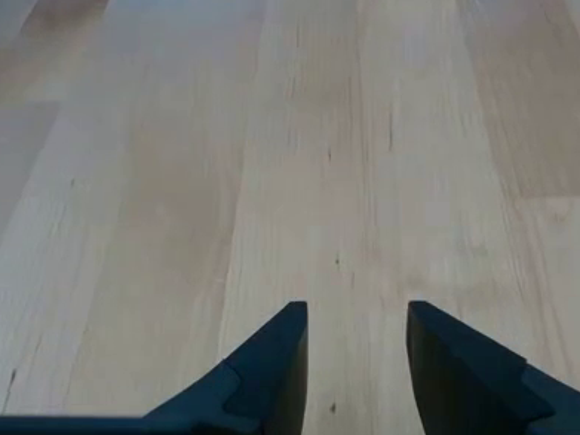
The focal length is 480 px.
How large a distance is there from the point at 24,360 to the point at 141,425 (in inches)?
5.81

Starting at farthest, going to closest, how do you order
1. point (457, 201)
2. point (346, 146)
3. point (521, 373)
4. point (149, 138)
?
point (149, 138), point (346, 146), point (457, 201), point (521, 373)

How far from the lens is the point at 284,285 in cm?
15.7

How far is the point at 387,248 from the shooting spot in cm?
15.9

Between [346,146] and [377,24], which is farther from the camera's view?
[377,24]

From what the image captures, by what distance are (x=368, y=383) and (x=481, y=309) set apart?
0.134ft

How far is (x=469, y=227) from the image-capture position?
0.158 meters

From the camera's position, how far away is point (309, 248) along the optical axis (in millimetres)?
164

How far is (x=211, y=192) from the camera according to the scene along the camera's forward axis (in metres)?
0.185

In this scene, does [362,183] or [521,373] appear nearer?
[521,373]

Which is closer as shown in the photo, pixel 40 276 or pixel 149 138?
pixel 40 276

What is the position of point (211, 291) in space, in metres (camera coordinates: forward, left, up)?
(0.161, 0.026, -0.025)

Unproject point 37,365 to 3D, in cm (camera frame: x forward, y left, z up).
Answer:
(15.6, 8.1, -4.8)

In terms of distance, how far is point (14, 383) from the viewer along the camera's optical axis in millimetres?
154

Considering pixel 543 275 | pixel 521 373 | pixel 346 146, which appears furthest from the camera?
pixel 346 146

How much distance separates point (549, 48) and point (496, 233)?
99 millimetres

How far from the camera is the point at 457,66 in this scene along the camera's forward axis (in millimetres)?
203

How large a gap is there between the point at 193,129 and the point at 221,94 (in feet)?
0.075

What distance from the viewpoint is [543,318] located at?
0.447 ft

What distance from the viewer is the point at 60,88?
0.240 m

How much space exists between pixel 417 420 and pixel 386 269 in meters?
0.047

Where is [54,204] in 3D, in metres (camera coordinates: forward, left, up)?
(0.196, 0.094, 0.005)

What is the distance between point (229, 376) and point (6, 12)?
0.307 meters
